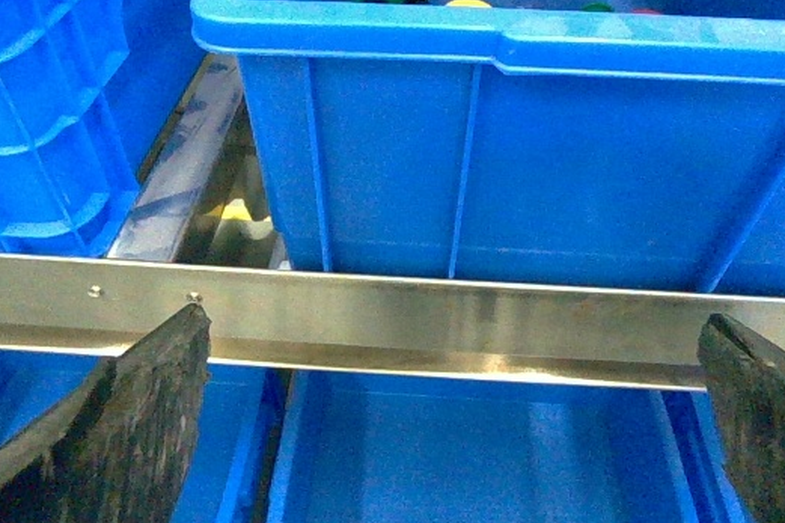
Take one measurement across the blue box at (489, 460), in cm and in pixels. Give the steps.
Actual size ≈ 42.4 cm
Endpoints: (277, 460), (678, 460)
Size in the image = 678 − 277 = 401 px
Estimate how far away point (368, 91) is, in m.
0.236
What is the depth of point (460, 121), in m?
0.243
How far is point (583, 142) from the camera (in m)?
0.247
